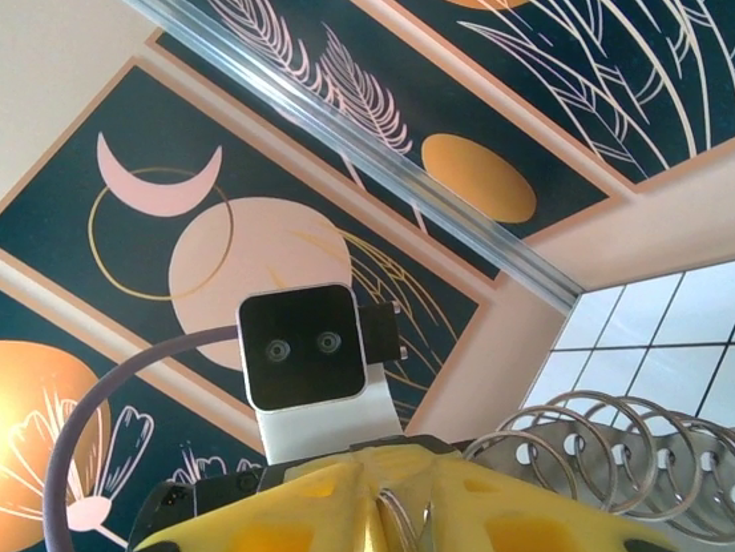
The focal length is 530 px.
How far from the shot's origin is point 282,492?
77mm

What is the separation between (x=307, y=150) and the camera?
2.582 ft

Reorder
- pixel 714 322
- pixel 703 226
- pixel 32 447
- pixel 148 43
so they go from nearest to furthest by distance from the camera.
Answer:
pixel 714 322 → pixel 703 226 → pixel 32 447 → pixel 148 43

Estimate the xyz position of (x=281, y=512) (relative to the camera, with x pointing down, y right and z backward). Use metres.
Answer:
(0.032, -0.012, -0.071)

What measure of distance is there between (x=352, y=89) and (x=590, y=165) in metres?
0.32

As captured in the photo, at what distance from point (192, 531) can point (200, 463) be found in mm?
688

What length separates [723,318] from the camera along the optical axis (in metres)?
0.47

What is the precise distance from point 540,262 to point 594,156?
10.95 inches

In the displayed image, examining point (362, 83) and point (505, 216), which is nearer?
point (362, 83)

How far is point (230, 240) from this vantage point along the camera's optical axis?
0.75 metres

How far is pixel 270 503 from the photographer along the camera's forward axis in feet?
0.24

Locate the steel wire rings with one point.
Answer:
(628, 446)

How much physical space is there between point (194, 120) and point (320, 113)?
0.18 metres

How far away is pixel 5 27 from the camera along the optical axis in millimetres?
728

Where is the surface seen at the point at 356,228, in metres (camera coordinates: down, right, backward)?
(-0.070, -0.015, -0.783)

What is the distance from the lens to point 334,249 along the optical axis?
77.2cm

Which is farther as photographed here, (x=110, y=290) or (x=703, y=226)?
(x=110, y=290)

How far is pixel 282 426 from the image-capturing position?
7.04 inches
